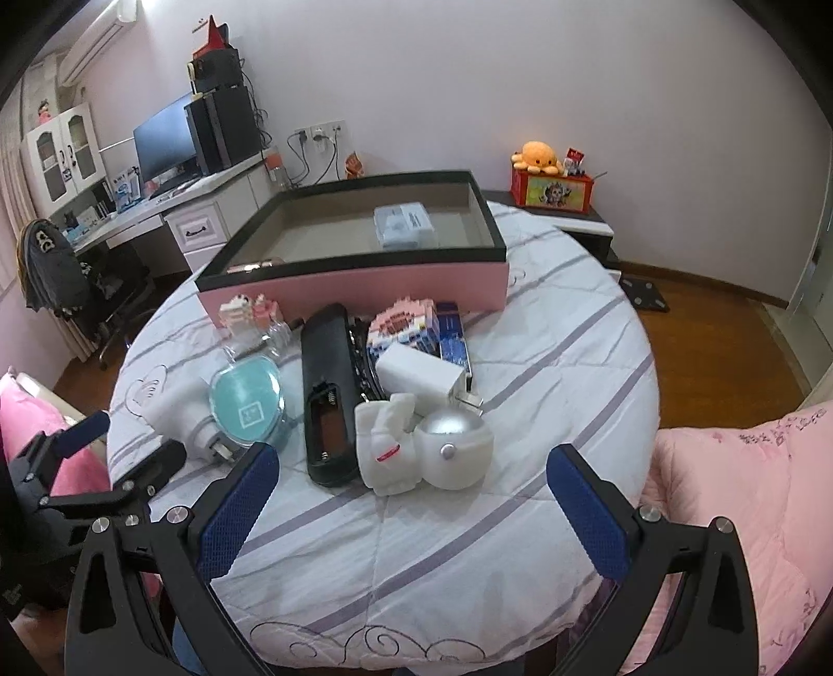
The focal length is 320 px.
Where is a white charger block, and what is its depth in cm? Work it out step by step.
Pixel: (435, 381)
Endpoints: (417, 413), (438, 358)
Size in the image = √((438 − 417)² + (413 − 358)²) = 59 px
Actual size ≈ 3.5 cm
Distance = focal length × actual size ÷ size in the image = 320 × 3.5 ÷ 59 = 19.0 cm
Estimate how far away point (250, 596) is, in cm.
12.5
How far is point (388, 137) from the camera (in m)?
1.201
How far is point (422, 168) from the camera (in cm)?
130.4
